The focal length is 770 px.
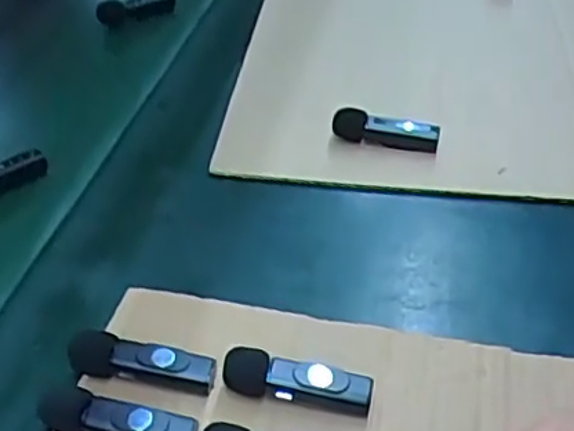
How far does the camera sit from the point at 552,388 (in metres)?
0.339

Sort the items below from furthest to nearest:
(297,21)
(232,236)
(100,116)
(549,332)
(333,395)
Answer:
(297,21) > (100,116) > (232,236) > (549,332) > (333,395)

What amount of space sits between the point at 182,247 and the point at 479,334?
15.6cm

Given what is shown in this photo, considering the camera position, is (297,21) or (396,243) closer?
(396,243)

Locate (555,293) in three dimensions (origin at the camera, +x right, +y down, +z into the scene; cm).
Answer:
(13.5, 3.9, 39.0)

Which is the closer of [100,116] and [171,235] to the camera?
[171,235]

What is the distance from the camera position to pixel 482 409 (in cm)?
33.3

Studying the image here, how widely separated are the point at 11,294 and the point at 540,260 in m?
0.275

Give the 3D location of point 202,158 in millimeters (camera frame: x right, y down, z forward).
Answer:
(-52, -35, 473)

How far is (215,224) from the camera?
1.382 feet

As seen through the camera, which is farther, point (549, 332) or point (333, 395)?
point (549, 332)

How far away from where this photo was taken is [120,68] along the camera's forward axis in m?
0.575

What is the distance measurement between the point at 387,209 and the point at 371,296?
0.227 feet

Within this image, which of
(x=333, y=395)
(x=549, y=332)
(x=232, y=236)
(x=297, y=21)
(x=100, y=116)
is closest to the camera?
(x=333, y=395)

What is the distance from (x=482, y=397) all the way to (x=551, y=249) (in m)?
0.113

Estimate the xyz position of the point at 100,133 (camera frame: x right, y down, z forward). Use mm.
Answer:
(-125, -55, 516)

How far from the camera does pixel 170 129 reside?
1.633 ft

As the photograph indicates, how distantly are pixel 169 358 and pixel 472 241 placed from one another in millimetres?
180

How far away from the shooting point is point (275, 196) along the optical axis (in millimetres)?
445

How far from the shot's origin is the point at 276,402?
1.077 feet

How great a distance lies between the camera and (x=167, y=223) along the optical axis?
1.388 feet

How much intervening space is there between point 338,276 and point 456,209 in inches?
3.41

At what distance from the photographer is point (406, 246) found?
0.415 m
